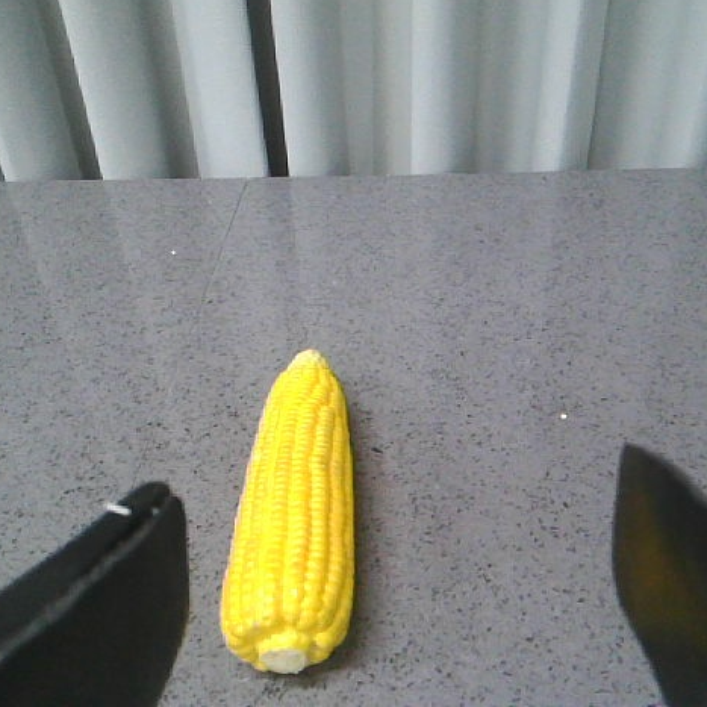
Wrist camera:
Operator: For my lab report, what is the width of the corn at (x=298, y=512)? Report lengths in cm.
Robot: ~4.9 cm
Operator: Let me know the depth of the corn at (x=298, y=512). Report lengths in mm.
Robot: ~302 mm
